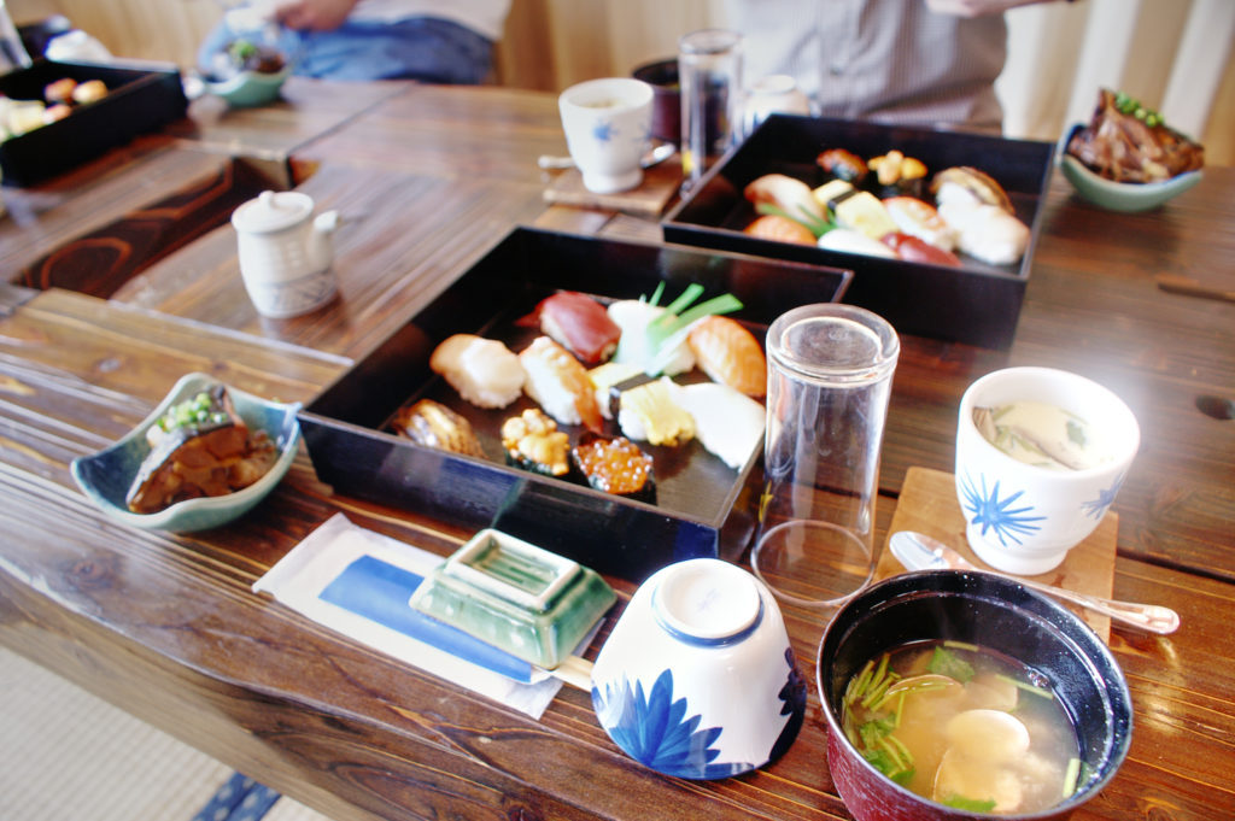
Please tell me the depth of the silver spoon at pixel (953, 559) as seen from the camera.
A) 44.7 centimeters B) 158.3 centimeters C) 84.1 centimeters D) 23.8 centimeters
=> A
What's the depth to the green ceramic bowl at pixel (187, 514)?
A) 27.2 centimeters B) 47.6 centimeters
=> B
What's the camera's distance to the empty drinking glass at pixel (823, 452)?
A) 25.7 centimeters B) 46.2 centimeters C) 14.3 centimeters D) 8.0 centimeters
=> B
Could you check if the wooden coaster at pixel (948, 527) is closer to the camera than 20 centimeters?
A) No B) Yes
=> A
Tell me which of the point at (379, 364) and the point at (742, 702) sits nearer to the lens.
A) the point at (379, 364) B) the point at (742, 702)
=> B
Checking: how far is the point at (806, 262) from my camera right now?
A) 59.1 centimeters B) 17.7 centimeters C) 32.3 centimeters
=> A
